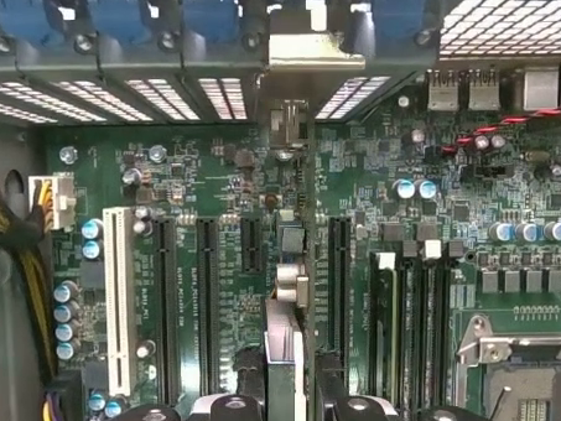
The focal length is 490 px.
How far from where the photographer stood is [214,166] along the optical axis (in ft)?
0.750

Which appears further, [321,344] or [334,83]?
[321,344]

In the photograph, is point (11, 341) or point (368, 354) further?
point (368, 354)

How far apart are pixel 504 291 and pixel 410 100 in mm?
99

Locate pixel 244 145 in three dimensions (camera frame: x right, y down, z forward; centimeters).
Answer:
(-1.7, -3.0, 22.9)

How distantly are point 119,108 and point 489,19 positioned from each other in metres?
0.127

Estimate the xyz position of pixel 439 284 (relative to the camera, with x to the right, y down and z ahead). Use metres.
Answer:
(0.074, 0.035, 0.232)

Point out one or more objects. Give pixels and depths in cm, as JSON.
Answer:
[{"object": "silver square chip socket", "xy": [533, 374], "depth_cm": 23.6}, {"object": "green main board", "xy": [458, 206], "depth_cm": 23.3}, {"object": "gpu", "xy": [286, 378], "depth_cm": 13.1}]

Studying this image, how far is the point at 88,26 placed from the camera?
0.116 metres

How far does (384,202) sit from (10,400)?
188mm

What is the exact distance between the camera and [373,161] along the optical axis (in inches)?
9.11

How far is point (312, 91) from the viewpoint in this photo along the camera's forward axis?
0.148 m

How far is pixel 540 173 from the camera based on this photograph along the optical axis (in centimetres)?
23.4

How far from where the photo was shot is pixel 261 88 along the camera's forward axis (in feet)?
0.468

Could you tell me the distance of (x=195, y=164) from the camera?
0.749ft

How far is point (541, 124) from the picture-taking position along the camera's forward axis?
0.707ft

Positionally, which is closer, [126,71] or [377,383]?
[126,71]

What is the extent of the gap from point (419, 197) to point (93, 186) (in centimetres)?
15.4
